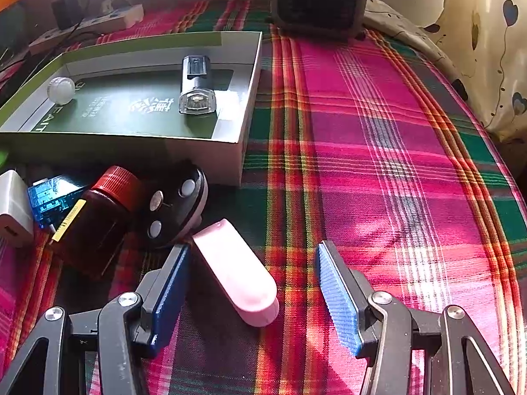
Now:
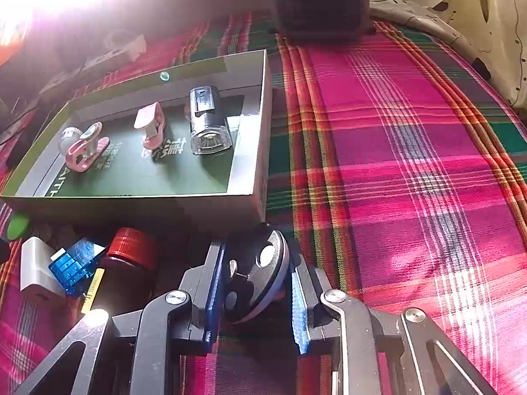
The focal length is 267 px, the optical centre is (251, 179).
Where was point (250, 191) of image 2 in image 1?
[236, 143]
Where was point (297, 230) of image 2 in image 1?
[270, 189]
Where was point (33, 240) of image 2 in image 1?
[11, 172]
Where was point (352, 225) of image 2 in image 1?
[321, 191]
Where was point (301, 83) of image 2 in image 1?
[288, 68]
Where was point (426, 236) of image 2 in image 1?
[389, 212]
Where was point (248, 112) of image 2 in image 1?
[235, 84]
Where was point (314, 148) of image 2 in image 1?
[293, 123]
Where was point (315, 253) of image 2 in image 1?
[285, 211]
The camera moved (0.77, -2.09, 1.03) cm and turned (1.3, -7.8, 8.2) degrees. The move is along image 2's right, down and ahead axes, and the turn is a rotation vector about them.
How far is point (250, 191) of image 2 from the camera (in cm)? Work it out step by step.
Same point in image 1: (236, 143)
Lens distortion: small
With the camera's turn undone = (236, 143) rotated by (-1.3, 7.8, -8.2) degrees = (268, 149)
Parallax in y = 149 - 191 = -42 px
Pixels from centre = 149 - 179 = -30 px
Depth = (focal length * move down - pixels from centre * move ahead) / parallax = (267 * (-2.09) - (-30) * 1.03) / (-42) = (-558.03 - (-30.9)) / (-42) = -527.13 / (-42) = 12.6 cm
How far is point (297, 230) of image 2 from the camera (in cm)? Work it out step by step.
Same point in image 1: (270, 189)
Lens distortion: small
With the camera's turn undone = (270, 189) rotated by (-1.3, 7.8, -8.2) degrees = (309, 190)
Parallax in y = 190 - 230 = -40 px
Pixels from centre = 190 - 179 = 11 px
Depth = (focal length * move down - pixels from centre * move ahead) / parallax = (267 * (-2.09) - 11 * 1.03) / (-40) = (-558.03 - 11.33) / (-40) = -569.36 / (-40) = 14.2 cm
